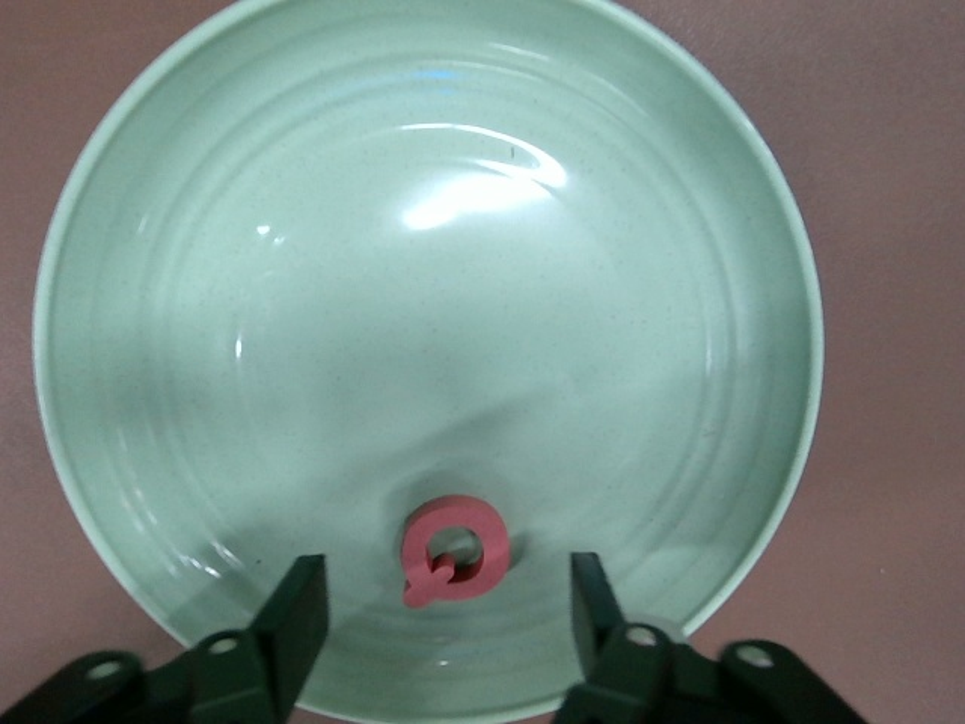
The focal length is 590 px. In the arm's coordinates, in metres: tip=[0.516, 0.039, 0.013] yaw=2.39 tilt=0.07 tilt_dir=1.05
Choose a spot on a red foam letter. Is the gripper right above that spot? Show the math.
Red foam letter: at (454, 551)
Spot straight below the gripper: (449, 551)
Offset right in the image ≈ 0.001 m
Offset up in the image ≈ 0.000 m
Image right, in the arm's axes = (cos(yaw), sin(yaw)) = (cos(2.39), sin(2.39)) = (-0.731, 0.683)
Image up, in the arm's axes = (-sin(yaw), cos(yaw)) = (-0.683, -0.731)
Move = offset right * image right + offset up * image up = 0.001 * (-0.731, 0.683) + 0.000 * (-0.683, -0.731) = (-0.001, 0.001) m
Target = tip + move = (0.516, 0.039) + (-0.001, 0.001) = (0.515, 0.040) m
Distance to move = sqrt((-0.001)^2 + 0.001^2) = 0.001 m
Lined up (within 0.02 m)? 0.001 < 0.02, so yes
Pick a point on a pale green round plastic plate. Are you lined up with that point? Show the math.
Pale green round plastic plate: at (226, 302)
Spot straight below the gripper: (449, 551)
Offset right in the image ≈ -0.060 m
Offset up in the image ≈ 0.077 m
Image right, in the arm's axes = (cos(yaw), sin(yaw)) = (cos(2.39), sin(2.39)) = (-0.731, 0.683)
Image up, in the arm's axes = (-sin(yaw), cos(yaw)) = (-0.683, -0.731)
Move = offset right * image right + offset up * image up = -0.060 * (-0.731, 0.683) + 0.077 * (-0.683, -0.731) = (-0.009, -0.097) m
Target = tip + move = (0.516, 0.039) + (-0.009, -0.097) = (0.507, -0.058) m
Distance to move = sqrt((-0.009)^2 + (-0.097)^2) = 0.097 m
Lined up (within 0.02 m)? 0.097 >= 0.02, so no
